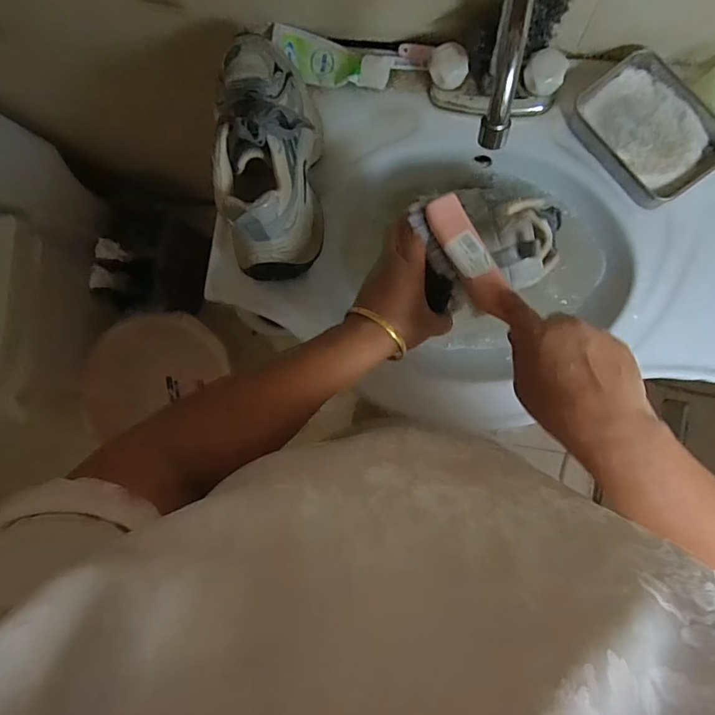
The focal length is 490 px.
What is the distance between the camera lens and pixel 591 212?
1.822 feet

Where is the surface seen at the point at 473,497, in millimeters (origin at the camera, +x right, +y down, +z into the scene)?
(56, 68, 235)

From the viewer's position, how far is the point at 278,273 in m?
0.555

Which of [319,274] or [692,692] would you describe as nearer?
[692,692]

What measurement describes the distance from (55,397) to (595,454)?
109.7cm

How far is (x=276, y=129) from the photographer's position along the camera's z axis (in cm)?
47.1

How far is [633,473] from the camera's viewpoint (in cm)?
27.7

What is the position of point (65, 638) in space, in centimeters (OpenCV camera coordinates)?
(-8.1, 7.8, 13.6)

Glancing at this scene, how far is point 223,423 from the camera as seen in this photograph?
12.53 inches

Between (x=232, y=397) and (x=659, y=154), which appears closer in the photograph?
(x=232, y=397)

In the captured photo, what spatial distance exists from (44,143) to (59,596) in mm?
1058

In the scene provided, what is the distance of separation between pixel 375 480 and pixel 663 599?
12.1 cm

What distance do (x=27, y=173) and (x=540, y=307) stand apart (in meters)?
0.950

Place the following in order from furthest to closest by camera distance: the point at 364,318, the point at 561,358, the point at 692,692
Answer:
the point at 364,318 → the point at 561,358 → the point at 692,692

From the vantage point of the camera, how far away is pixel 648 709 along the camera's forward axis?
5.73 inches

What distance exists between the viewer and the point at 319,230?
1.844 ft

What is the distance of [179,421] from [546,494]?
21.4 cm

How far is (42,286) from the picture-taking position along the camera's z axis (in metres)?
0.998

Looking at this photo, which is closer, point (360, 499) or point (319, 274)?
point (360, 499)

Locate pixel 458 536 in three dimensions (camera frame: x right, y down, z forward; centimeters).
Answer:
(4.2, 7.5, 20.5)

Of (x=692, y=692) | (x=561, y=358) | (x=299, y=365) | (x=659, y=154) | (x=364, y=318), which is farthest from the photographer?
(x=659, y=154)

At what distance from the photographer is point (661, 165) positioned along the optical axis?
20.08 inches

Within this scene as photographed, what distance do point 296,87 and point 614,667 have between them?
572 mm
